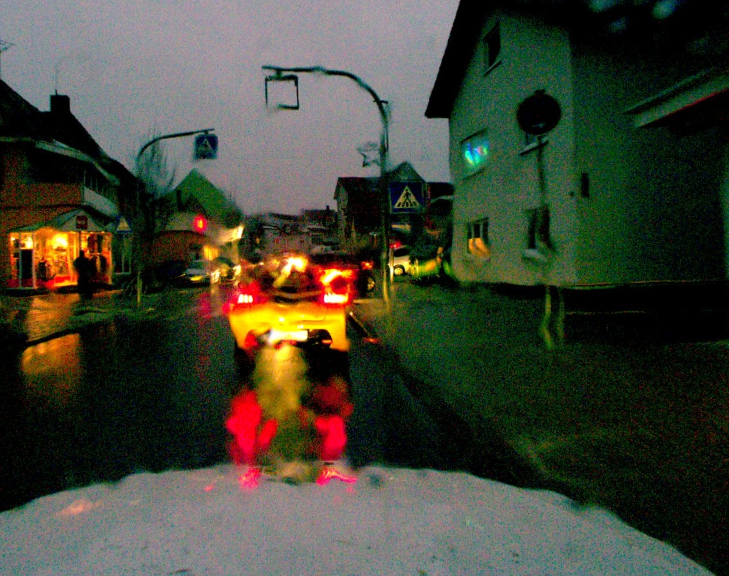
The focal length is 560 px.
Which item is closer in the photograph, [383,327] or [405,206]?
[383,327]

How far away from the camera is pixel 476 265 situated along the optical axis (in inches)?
751

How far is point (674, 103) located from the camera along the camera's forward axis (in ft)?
26.3

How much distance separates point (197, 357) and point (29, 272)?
18.9m

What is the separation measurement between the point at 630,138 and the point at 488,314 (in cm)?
489

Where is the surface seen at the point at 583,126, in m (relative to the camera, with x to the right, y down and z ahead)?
(4.65, -3.52, 12.93)

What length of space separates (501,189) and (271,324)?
10907 millimetres

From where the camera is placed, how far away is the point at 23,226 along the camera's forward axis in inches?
927

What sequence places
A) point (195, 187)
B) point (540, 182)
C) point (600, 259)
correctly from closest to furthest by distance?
point (600, 259) < point (540, 182) < point (195, 187)

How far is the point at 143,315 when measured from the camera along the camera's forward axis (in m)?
19.1

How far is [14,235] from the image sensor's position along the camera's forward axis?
23715mm

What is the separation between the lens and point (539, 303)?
1434 cm

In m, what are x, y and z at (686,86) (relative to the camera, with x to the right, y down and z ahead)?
(4.03, -2.55, 7.72)

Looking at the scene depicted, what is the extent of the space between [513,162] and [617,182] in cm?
328

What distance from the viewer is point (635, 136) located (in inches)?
517

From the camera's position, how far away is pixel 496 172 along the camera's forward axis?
17.0 metres

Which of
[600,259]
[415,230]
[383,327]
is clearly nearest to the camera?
[383,327]

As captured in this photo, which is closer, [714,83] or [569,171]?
[714,83]

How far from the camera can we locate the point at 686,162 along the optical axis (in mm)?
13356

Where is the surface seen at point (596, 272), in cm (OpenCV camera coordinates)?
(490, -38, 1311)

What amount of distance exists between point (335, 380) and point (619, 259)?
8.25 meters

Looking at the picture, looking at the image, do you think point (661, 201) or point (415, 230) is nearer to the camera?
point (661, 201)

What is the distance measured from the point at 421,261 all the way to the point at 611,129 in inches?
489
